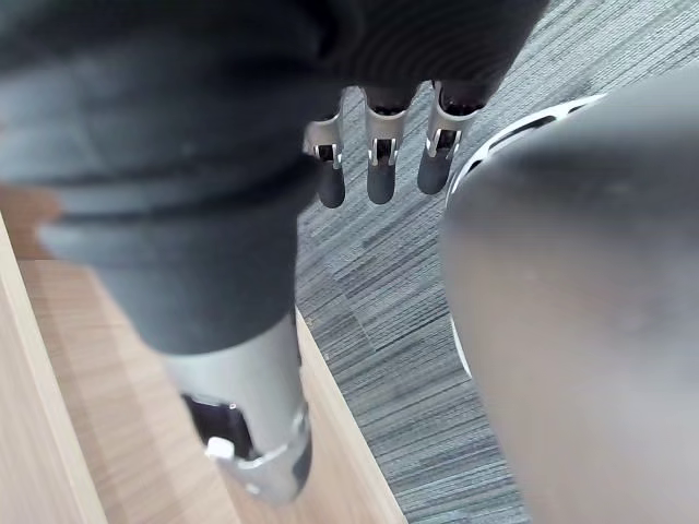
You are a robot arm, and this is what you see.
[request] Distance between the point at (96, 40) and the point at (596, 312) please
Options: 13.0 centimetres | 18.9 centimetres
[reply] 13.0 centimetres
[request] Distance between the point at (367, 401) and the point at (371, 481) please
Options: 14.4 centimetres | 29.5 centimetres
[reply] 14.4 centimetres
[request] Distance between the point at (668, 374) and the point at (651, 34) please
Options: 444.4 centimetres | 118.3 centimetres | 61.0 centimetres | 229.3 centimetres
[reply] 61.0 centimetres
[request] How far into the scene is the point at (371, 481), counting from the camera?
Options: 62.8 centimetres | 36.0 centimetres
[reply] 62.8 centimetres
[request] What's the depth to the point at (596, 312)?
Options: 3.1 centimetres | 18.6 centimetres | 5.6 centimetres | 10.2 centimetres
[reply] 10.2 centimetres
